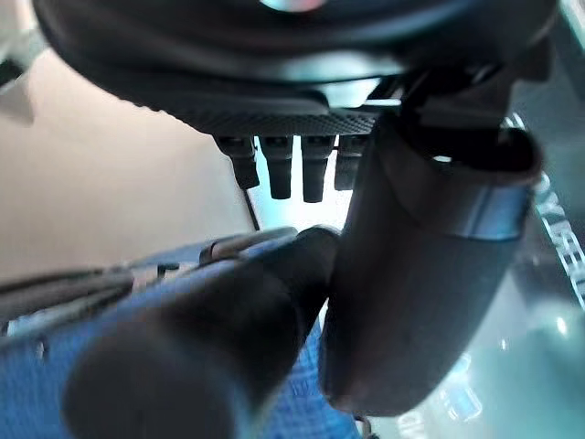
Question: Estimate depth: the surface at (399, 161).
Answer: It's 0.056 meters away.

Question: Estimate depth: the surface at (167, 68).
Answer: It's 0.061 meters away.

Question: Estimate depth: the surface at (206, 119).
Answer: It's 0.079 meters away.

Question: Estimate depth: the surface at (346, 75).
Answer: It's 0.061 meters away.

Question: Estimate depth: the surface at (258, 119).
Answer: It's 0.080 meters away.

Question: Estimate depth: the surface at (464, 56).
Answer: It's 0.054 meters away.

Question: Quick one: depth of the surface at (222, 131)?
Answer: Estimated at 0.089 meters.

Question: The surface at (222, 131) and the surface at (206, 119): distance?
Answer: Just about 0.011 meters.

